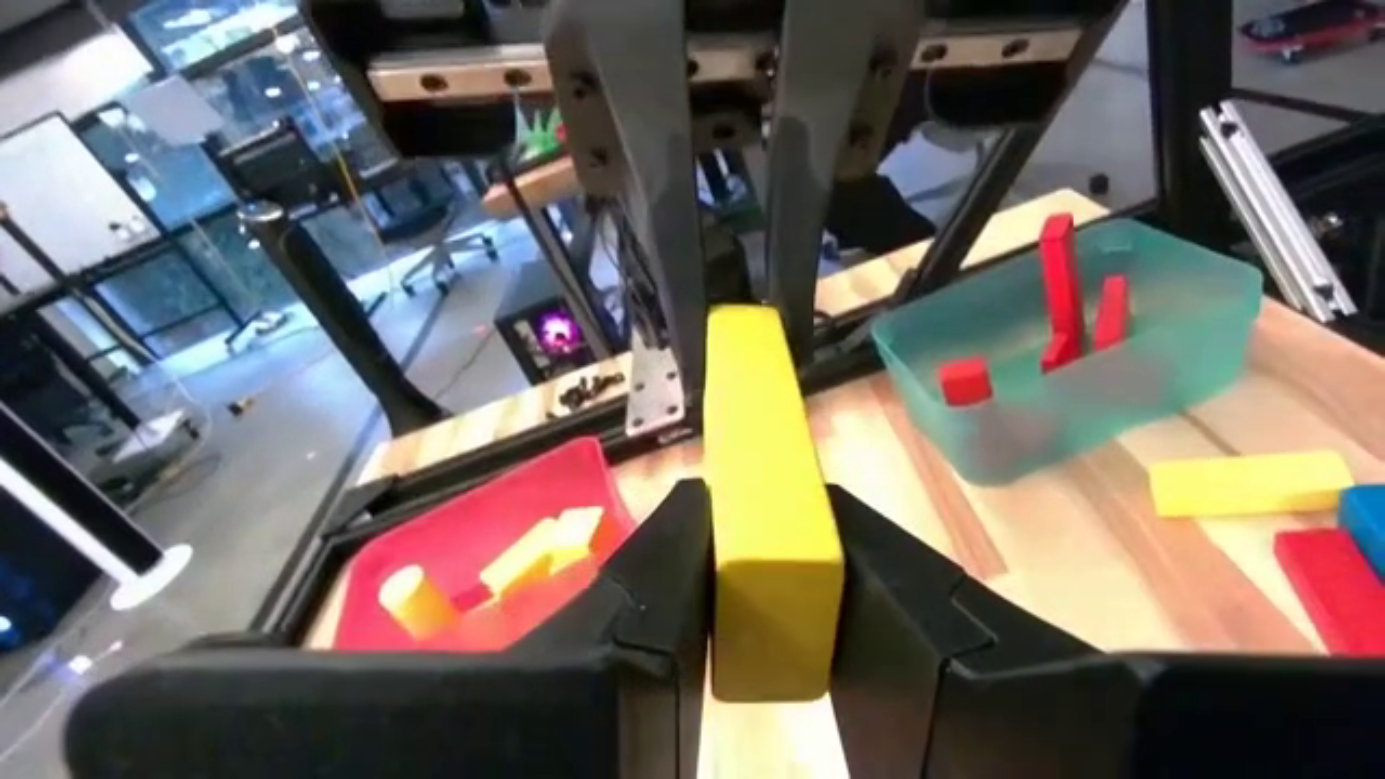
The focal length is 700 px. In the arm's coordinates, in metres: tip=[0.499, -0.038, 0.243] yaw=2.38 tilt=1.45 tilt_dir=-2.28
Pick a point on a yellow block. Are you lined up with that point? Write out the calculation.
Yellow block: at (782, 570)
Where the gripper would land, going straight down: (763, 518)
Offset right in the picture ≈ 0.005 m
Offset up in the picture ≈ -0.026 m
Picture right, in the arm's axes = (cos(yaw), sin(yaw)) = (cos(2.38), sin(2.38)) = (-0.724, 0.690)
Picture up, in the arm's axes = (-sin(yaw), cos(yaw)) = (-0.690, -0.724)
Move = offset right · picture right + offset up · picture up = 0.005 · (-0.724, 0.690) + (-0.026) · (-0.690, -0.724) = (0.014, 0.022) m
New position = tip + move = (0.499, -0.038) + (0.014, 0.022) = (0.513, -0.016) m
Distance to move = √(0.014² + 0.022²) = 0.026 m
Lined up (within 0.02 m)? 0.026 ≥ 0.02, so no
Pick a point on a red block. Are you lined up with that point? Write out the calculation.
Red block: at (1338, 587)
Where the gripper would land, going straight down: (763, 518)
Offset right in the picture ≈ 0.174 m
Offset up in the picture ≈ 0.122 m (as if seen from straight overhead; perspective puts the point's pixel below the landing spot)
Picture right, in the arm's axes = (cos(yaw), sin(yaw)) = (cos(2.38), sin(2.38)) = (-0.724, 0.690)
Picture up, in the arm's axes = (-sin(yaw), cos(yaw)) = (-0.690, -0.724)
Move = offset right · picture right + offset up · picture up = 0.174 · (-0.724, 0.690) + 0.122 · (-0.690, -0.724) = (-0.210, 0.032) m
New position = tip + move = (0.499, -0.038) + (-0.210, 0.032) = (0.289, -0.006) m
Distance to move = √((-0.210)² + 0.032²) = 0.212 m
Lined up (within 0.02 m)? 0.212 ≥ 0.02, so no
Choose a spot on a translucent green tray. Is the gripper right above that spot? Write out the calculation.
Translucent green tray: at (1061, 412)
Where the gripper would land, going straight down: (763, 518)
Offset right in the picture ≈ 0.126 m
Offset up in the picture ≈ 0.243 m
Picture right, in the arm's axes = (cos(yaw), sin(yaw)) = (cos(2.38), sin(2.38)) = (-0.724, 0.690)
Picture up, in the arm's axes = (-sin(yaw), cos(yaw)) = (-0.690, -0.724)
Move = offset right · picture right + offset up · picture up = 0.126 · (-0.724, 0.690) + 0.243 · (-0.690, -0.724) = (-0.259, -0.089) m
New position = tip + move = (0.499, -0.038) + (-0.259, -0.089) = (0.240, -0.127) m
Distance to move = √((-0.259)² + (-0.089)²) = 0.274 m
Lined up (within 0.02 m)? 0.274 ≥ 0.02, so no
